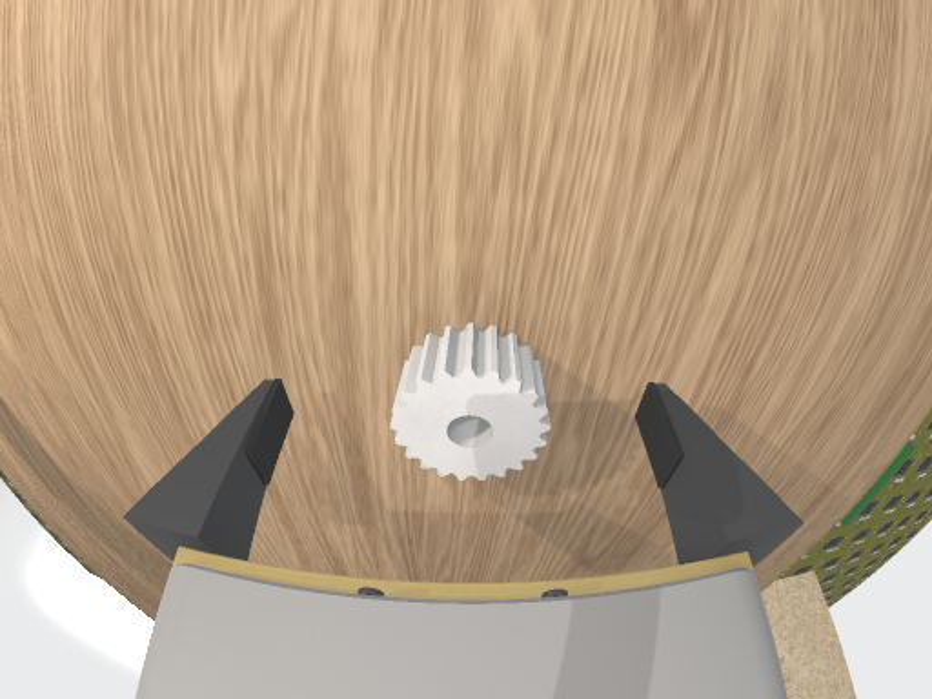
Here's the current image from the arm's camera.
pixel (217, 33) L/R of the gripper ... left
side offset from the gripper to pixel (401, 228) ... left by 1.8 cm
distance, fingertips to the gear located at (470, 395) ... 0.5 cm
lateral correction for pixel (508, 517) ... right
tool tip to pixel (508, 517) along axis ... 1.3 cm
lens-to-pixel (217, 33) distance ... 7.8 cm
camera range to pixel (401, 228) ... 11.3 cm
